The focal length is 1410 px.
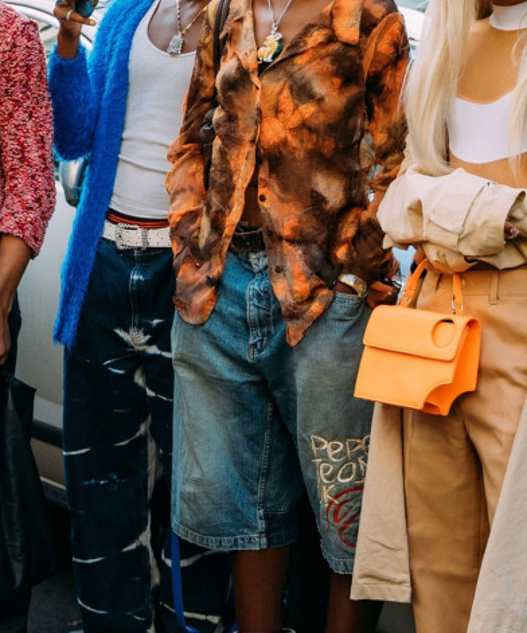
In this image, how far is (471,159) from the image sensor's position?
2787 millimetres

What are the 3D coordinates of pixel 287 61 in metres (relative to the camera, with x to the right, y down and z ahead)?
(0.05, -0.55, 3.04)

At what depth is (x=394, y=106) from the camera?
9.94 ft

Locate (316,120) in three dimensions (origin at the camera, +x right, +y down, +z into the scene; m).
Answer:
(0.11, -0.42, 3.02)

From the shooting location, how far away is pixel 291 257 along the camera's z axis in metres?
3.05

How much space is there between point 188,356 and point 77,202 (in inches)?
38.4

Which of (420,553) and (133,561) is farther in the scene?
(133,561)

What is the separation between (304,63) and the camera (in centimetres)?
303

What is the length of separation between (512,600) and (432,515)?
26 cm

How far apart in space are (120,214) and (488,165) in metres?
1.08

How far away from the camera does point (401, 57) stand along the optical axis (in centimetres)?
304

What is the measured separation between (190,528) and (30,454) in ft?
1.46

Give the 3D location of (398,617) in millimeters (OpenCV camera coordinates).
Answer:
(322, 718, 3390)

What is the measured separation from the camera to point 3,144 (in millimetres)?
3370

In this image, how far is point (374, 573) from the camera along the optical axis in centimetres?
288

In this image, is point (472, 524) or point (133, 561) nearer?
point (472, 524)

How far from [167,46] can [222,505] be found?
3.73ft

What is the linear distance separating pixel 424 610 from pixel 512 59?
1.11m

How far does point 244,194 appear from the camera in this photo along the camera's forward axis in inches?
122

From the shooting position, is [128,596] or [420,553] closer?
[420,553]

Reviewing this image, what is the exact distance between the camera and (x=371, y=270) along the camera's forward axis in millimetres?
3069
